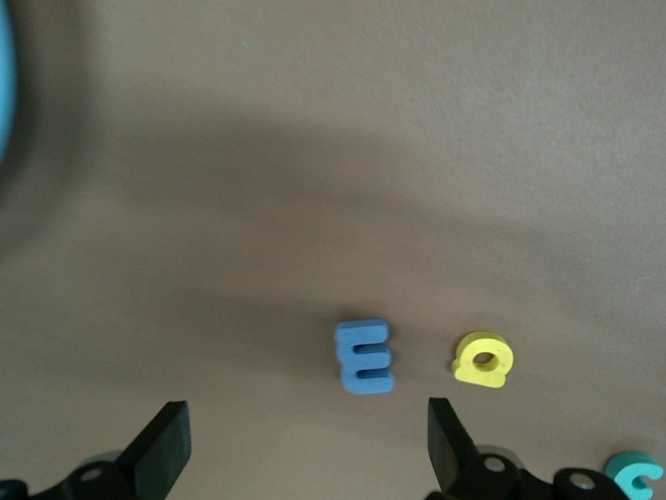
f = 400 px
**Tell me the distance from the viewpoint to pixel (376, 117). Give it in mm.**
160

**Camera-wise, pixel (178, 325) or pixel (377, 152), which is closer?**
pixel (377, 152)

**Is pixel (317, 485) or is pixel (142, 132) the farther one from the camera?**
pixel (317, 485)

**Kindly provide the distance between pixel (178, 325) and pixel (317, 485). Give it in mm.**
118

**What's the depth of pixel (431, 354) in this frame (mm)?**
193

**Guess how far pixel (195, 207) is from the lens. Give it in mm.**
175

